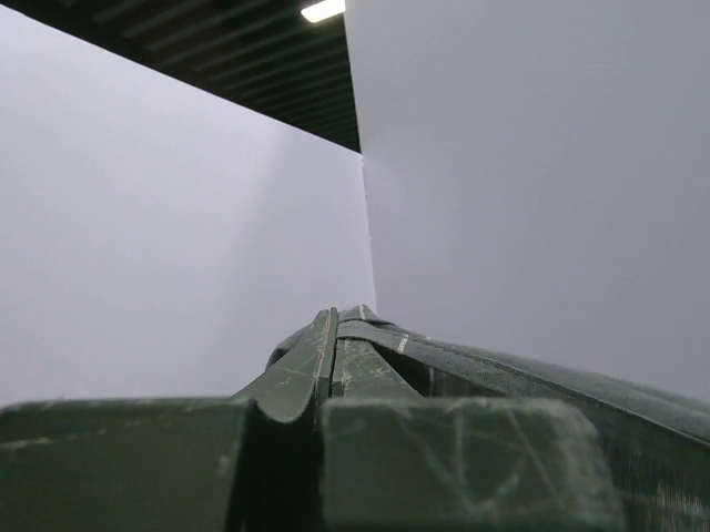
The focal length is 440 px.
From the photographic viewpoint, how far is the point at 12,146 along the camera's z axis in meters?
0.354

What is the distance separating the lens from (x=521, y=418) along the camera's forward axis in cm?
3.3

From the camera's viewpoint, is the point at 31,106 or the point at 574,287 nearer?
the point at 31,106

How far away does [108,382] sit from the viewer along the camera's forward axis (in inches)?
15.71

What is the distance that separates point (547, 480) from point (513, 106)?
644 mm

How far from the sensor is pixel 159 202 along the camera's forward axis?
0.455 m

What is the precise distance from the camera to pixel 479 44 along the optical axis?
0.608 metres

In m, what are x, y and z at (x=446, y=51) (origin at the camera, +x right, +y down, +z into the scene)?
(0.131, -0.326, 0.637)

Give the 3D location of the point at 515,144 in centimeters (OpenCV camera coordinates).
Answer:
(21.7, -17.6, 59.6)

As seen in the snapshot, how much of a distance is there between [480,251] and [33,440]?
2.126ft

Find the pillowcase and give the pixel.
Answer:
(477, 364)

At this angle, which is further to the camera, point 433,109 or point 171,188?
point 433,109

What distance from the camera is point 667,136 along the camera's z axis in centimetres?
50.1

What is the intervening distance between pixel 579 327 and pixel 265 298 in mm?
423

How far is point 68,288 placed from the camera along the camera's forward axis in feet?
1.246

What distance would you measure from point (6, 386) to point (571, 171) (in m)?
0.643

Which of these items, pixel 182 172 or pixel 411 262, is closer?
pixel 182 172

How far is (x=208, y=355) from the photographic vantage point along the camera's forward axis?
48.7 centimetres
